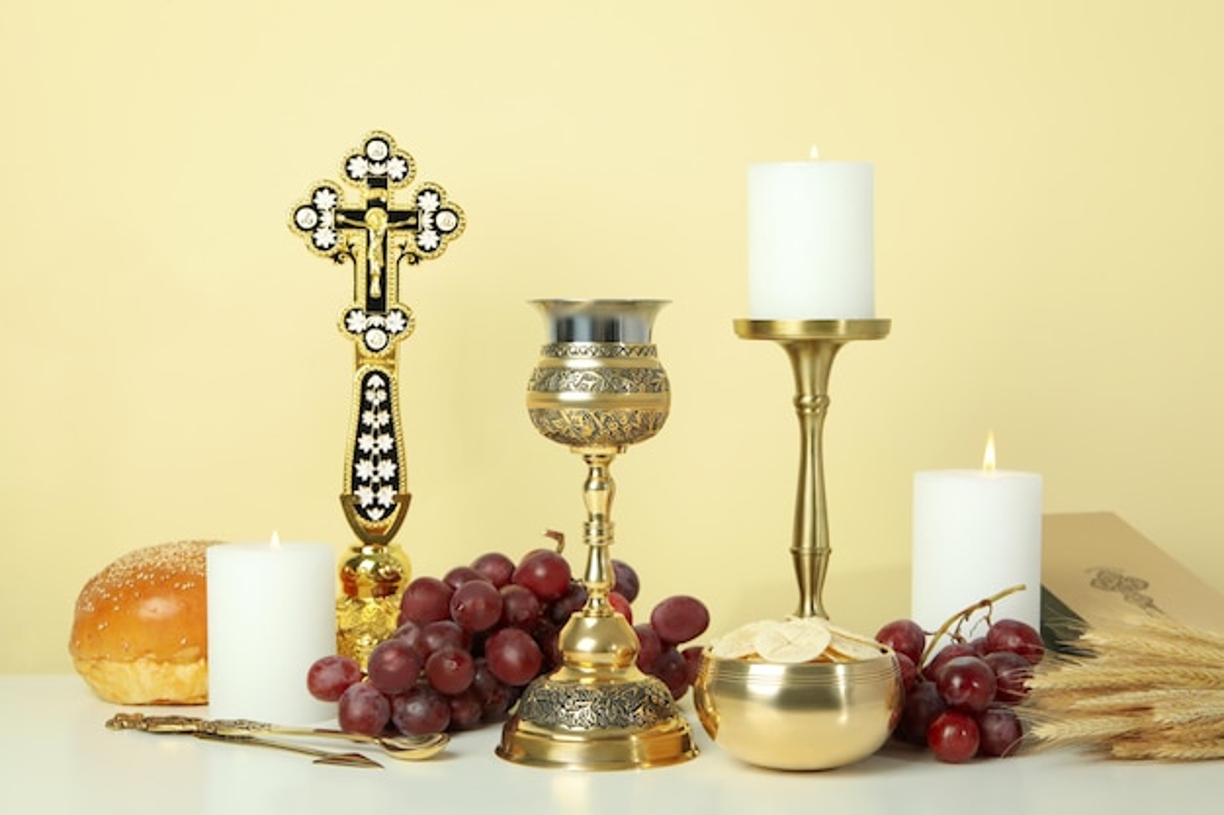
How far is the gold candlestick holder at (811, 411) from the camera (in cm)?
158.7
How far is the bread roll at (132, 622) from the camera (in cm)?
162.8
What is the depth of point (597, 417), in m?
1.478
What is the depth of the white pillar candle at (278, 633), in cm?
157.2
